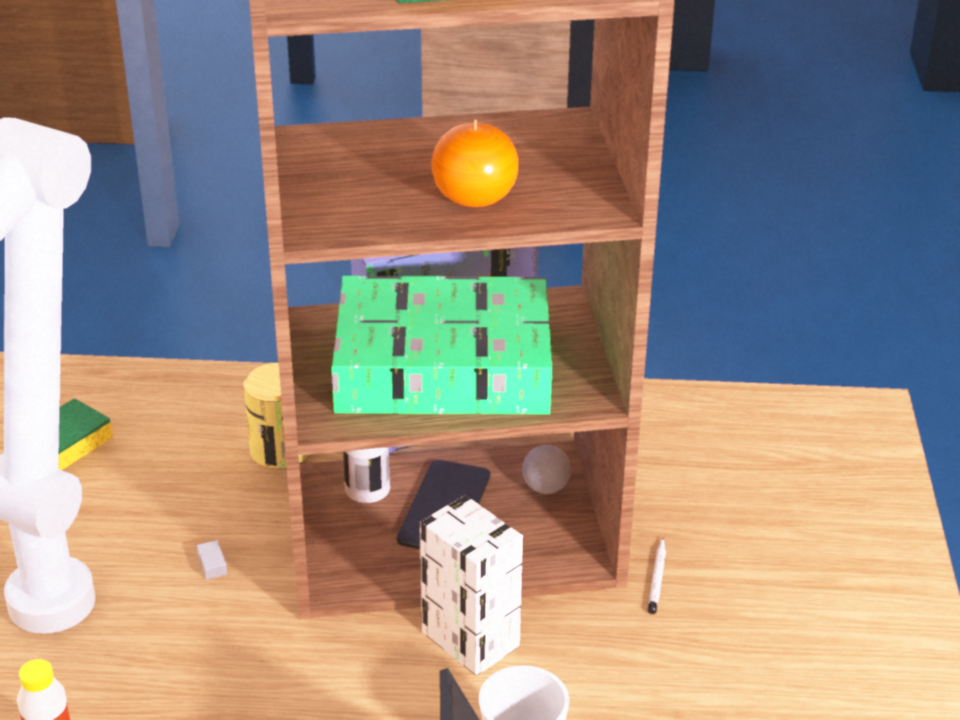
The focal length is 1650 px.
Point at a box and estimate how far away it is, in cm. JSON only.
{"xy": [442, 345], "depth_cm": 168.2}
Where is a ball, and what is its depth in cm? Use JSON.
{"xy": [546, 469], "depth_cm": 189.6}
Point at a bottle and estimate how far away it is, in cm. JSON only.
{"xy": [41, 693], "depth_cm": 156.1}
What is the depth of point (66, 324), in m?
3.501
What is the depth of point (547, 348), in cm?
167.9
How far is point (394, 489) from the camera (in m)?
1.937
